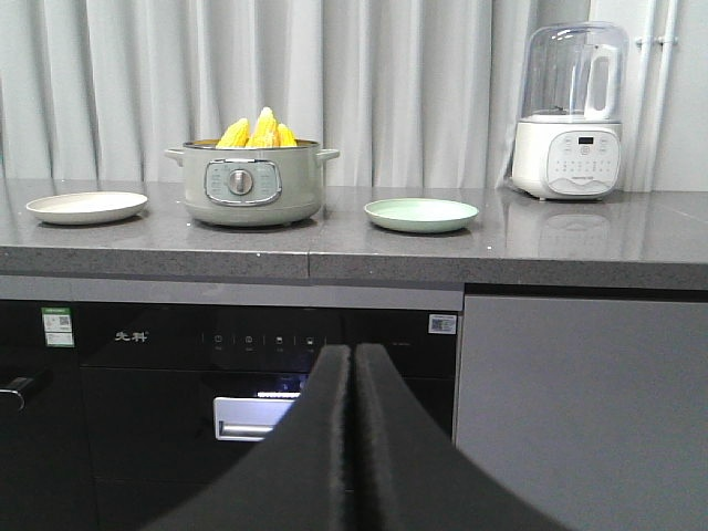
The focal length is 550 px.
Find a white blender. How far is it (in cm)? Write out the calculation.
Position in the image: (569, 127)
Endpoints: (564, 198), (574, 23)
Apparent size = sqrt((574 - 564)^2 + (198 - 23)^2) = 175 px
Actual size ≈ 36.5 cm
Depth = focal length * actual size / apparent size = 550 * 36.5 / 175 = 114.7 cm
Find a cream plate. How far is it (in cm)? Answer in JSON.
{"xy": [50, 212], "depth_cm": 91.2}
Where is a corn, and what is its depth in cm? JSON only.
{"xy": [235, 137], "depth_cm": 101.1}
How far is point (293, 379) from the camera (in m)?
0.860
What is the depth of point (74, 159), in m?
1.440
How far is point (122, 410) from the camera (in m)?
0.893
